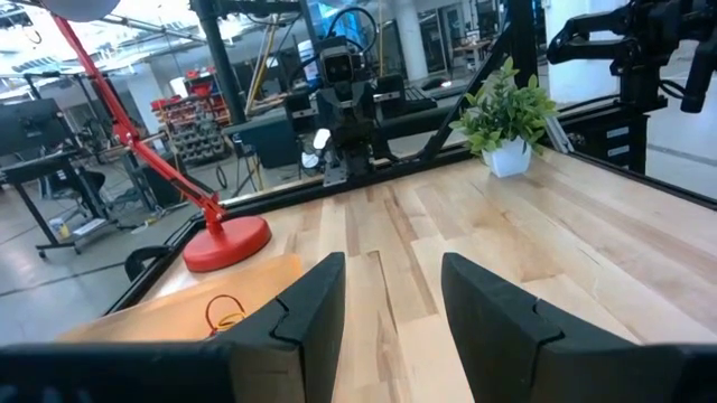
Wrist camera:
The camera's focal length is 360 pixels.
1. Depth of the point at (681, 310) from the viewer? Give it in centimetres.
Approx. 23.4 cm
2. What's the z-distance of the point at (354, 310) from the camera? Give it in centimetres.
Approx. 30.7 cm
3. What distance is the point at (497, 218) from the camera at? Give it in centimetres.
Approx. 37.7 cm
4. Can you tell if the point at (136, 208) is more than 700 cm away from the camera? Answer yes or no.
No
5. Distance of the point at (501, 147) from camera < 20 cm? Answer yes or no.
No
